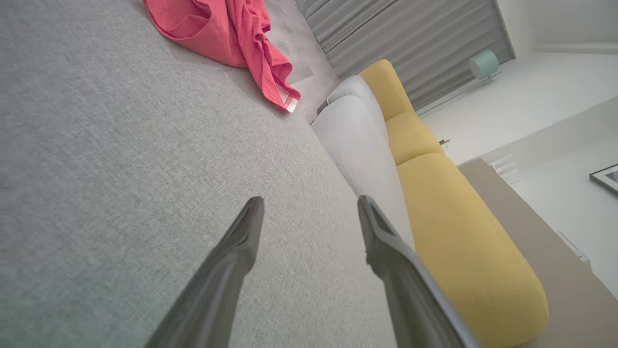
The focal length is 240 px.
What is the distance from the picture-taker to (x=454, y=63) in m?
3.158

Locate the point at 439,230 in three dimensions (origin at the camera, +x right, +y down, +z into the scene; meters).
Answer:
(0.556, 0.199, 1.001)

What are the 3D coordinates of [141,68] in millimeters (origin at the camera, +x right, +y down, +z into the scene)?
(-121, -83, 164)

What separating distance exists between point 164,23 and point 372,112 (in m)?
1.586

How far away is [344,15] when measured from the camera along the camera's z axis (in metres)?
3.148

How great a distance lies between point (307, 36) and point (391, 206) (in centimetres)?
277.3

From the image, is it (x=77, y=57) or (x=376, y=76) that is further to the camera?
(x=376, y=76)

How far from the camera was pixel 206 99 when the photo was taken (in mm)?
205

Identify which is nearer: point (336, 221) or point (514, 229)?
point (336, 221)

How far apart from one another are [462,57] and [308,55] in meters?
2.210

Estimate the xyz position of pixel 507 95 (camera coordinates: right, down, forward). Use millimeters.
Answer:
(2001, -893, 2300)

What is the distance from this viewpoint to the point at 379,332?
277 millimetres

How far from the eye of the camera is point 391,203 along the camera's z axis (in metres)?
0.786

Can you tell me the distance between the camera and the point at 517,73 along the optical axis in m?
2.604

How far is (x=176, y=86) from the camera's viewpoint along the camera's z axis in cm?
18.4

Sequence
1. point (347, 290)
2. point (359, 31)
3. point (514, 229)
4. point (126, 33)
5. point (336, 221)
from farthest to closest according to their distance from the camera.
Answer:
1. point (359, 31)
2. point (514, 229)
3. point (336, 221)
4. point (347, 290)
5. point (126, 33)

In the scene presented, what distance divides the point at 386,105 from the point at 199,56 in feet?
9.151

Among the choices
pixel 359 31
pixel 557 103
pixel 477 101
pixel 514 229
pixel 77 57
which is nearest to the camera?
pixel 77 57

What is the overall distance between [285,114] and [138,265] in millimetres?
259

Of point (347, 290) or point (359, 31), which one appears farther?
point (359, 31)

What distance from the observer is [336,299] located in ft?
0.776

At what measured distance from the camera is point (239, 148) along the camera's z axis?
0.213 meters

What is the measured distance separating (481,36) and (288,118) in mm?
3919
